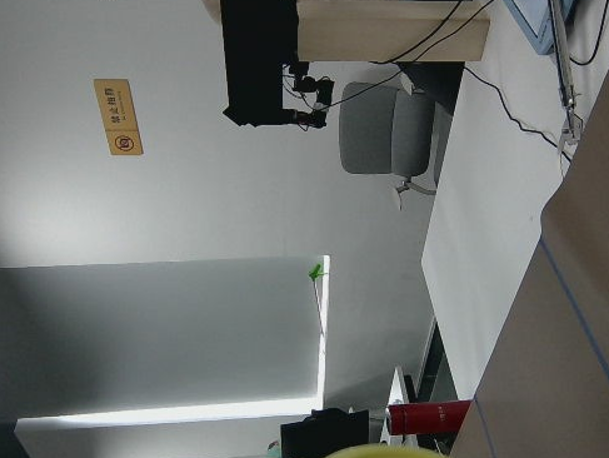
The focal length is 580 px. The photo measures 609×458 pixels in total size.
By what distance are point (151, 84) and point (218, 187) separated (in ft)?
2.039

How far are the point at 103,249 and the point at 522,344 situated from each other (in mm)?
2814

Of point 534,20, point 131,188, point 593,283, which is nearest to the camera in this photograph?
point 593,283

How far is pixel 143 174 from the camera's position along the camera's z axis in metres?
2.948

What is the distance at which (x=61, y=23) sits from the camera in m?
2.452

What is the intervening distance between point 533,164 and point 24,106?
2404 millimetres

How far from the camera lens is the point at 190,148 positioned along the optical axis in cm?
286.6

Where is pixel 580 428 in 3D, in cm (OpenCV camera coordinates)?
(32.9, 23.8, 66.7)

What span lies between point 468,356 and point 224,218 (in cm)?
201.5

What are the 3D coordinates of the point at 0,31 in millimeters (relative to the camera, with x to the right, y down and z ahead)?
(-1248, -810, 2467)

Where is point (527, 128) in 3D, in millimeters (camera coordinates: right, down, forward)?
(400, -181, 1021)

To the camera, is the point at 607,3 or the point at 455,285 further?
the point at 455,285

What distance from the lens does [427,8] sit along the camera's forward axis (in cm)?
120.2

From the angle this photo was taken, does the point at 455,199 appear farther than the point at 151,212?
No

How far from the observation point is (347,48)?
121.6 cm

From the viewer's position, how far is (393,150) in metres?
2.644

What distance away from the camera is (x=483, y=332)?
4.132 feet

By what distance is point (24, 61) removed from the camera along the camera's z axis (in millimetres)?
2553

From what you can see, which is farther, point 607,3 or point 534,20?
point 534,20

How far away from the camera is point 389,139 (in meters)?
2.648

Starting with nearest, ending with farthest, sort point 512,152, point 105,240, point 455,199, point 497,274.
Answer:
point 512,152 < point 497,274 < point 455,199 < point 105,240

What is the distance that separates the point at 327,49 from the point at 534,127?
46.3 centimetres

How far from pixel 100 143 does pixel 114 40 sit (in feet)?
1.733
